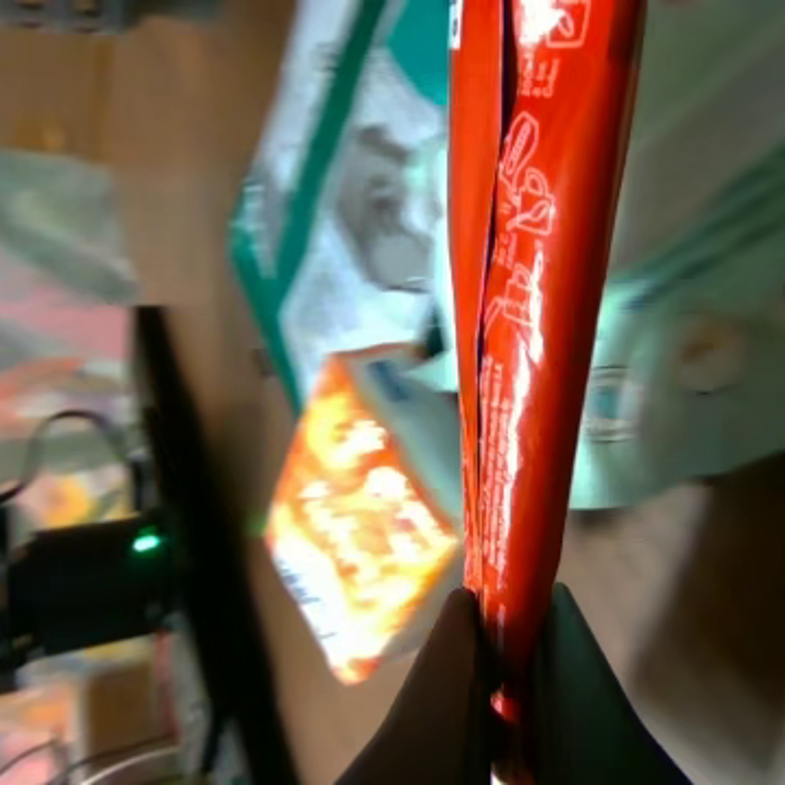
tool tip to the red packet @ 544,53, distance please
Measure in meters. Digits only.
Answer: 0.072
